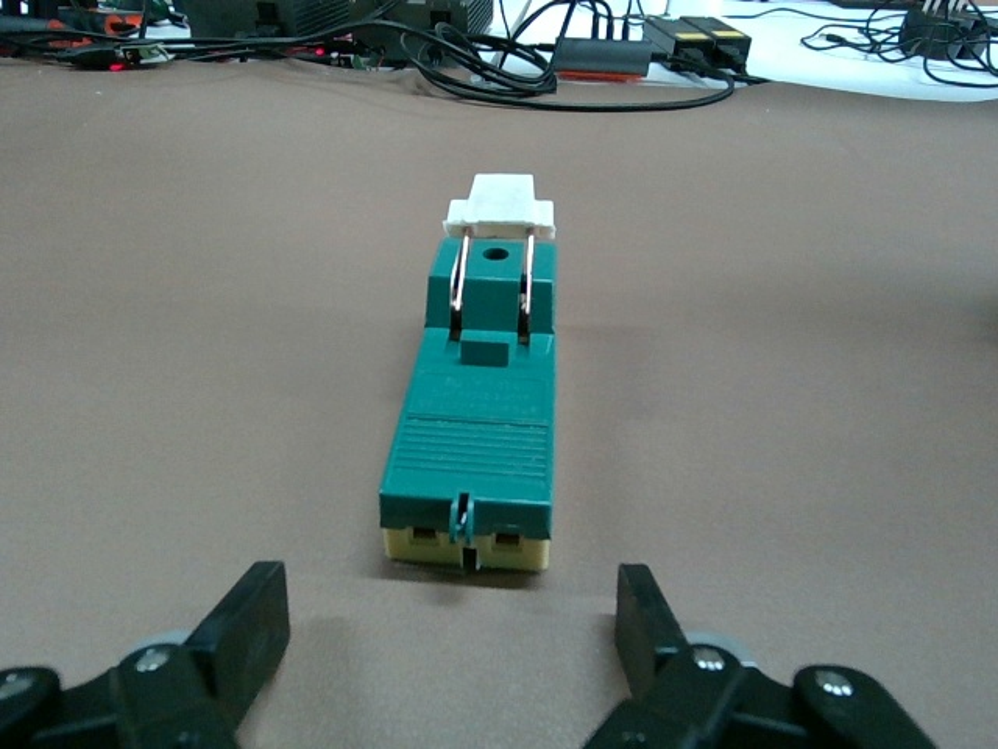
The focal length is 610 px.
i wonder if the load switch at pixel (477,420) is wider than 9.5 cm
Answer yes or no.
no

